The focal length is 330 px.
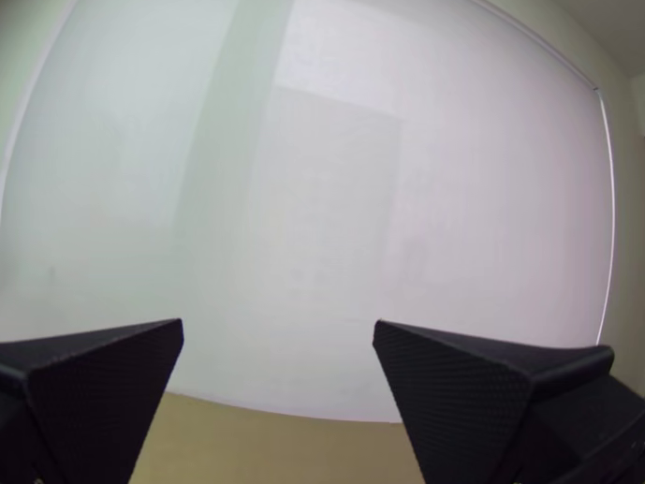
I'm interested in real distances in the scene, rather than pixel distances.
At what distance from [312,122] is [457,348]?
60.8 cm

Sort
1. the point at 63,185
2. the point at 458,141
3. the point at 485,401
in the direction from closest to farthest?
the point at 485,401, the point at 63,185, the point at 458,141

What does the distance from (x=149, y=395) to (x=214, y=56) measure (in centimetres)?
68.8

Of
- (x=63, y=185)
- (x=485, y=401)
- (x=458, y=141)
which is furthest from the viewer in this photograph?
(x=458, y=141)

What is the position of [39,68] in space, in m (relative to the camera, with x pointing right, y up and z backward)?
(-0.685, 0.449, -0.483)

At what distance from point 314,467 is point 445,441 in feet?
1.47

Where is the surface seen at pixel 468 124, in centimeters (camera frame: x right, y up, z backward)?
(36.0, 27.9, -69.1)

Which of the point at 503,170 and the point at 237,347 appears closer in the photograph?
the point at 237,347

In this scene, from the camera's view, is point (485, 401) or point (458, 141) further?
point (458, 141)

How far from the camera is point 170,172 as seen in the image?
552 millimetres

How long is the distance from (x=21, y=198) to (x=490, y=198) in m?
1.07

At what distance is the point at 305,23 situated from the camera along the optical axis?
24.31 inches

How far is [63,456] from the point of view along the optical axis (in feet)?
0.12

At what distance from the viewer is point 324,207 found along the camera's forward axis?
0.61m

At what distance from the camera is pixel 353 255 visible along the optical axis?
24.57 inches

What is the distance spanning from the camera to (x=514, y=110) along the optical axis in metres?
0.73

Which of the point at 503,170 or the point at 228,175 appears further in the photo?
the point at 503,170

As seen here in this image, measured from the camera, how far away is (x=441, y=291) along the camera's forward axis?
0.66 m

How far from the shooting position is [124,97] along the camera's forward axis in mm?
533

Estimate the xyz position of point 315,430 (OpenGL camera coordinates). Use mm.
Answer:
(-4, -352, -533)

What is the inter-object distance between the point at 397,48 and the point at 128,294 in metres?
0.80

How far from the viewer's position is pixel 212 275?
56.3 cm

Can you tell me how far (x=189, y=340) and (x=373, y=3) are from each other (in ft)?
2.93
